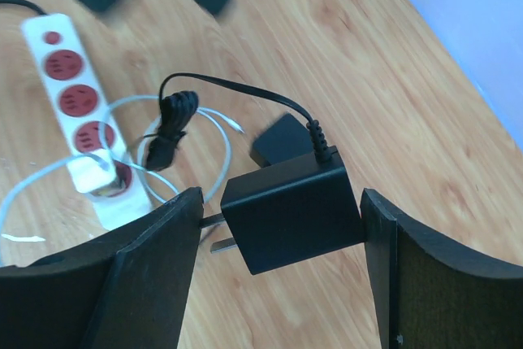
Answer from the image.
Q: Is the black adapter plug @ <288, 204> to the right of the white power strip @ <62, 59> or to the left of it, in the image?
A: right
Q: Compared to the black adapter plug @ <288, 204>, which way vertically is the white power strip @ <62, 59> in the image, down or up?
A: up
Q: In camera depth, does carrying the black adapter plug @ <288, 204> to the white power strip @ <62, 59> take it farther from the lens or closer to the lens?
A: farther
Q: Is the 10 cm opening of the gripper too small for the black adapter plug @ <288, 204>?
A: no
